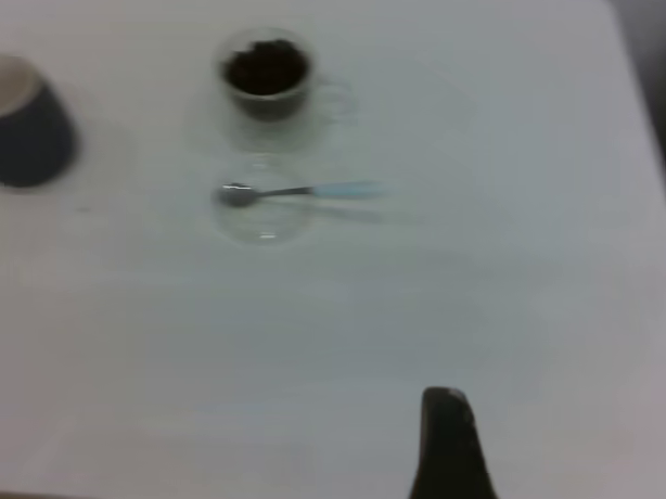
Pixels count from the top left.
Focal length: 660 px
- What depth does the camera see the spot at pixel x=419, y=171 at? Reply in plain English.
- 58.0 cm or so.
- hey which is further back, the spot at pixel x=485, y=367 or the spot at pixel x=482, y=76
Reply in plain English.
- The spot at pixel x=482, y=76 sits farther back.
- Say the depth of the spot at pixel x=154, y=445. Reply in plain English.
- That's 45.5 cm.
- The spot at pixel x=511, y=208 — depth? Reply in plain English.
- It's roughly 56.1 cm from the lens.
